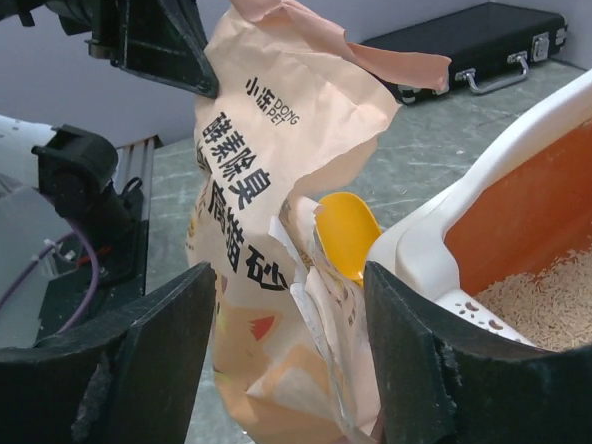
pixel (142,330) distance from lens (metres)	0.084
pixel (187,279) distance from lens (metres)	0.123
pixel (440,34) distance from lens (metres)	0.702
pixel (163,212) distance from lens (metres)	0.574
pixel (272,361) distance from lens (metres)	0.218
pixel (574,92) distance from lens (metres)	0.259
